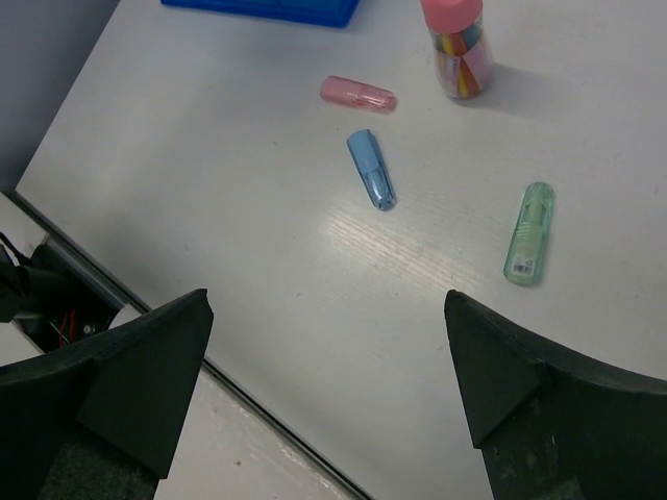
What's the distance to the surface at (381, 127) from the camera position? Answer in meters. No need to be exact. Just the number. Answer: 0.41
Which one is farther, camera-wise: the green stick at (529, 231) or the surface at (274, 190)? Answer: surface at (274, 190)
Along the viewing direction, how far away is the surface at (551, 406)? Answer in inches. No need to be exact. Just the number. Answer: 3
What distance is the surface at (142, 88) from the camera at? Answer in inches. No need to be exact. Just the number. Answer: 23
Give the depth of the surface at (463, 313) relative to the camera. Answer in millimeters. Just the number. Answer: 127
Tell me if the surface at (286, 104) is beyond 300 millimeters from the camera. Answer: yes
